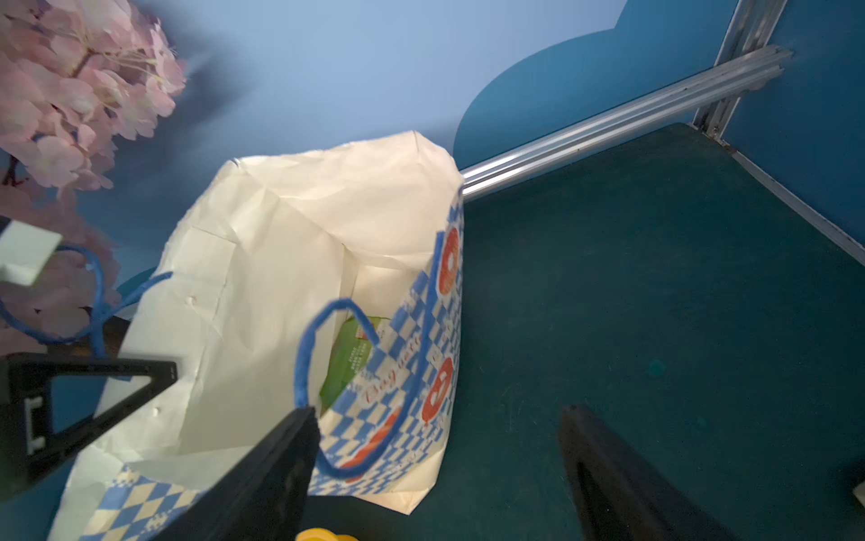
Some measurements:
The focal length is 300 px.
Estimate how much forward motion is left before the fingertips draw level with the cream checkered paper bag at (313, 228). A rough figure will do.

approx. 26cm

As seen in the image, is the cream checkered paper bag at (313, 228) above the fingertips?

yes

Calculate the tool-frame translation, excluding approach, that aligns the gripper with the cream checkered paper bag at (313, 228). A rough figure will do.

left by 14cm, then down by 4cm

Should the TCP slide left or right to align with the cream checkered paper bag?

left

